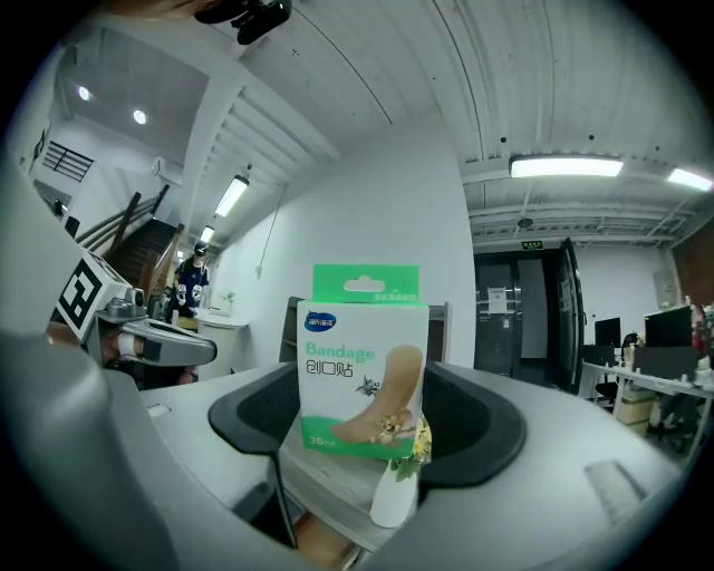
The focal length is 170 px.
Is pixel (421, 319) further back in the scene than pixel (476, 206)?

No

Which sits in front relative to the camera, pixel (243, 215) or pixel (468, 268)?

Pixel (468, 268) is closest.

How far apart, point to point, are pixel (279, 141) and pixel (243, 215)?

Around 1992mm.

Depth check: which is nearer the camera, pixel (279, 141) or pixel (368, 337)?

Pretty sure it's pixel (368, 337).

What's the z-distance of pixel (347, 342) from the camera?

Pixel (347, 342) sits about 79mm away.

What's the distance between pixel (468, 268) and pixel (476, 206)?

I get 1926mm.

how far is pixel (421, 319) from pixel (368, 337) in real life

About 27mm apart.

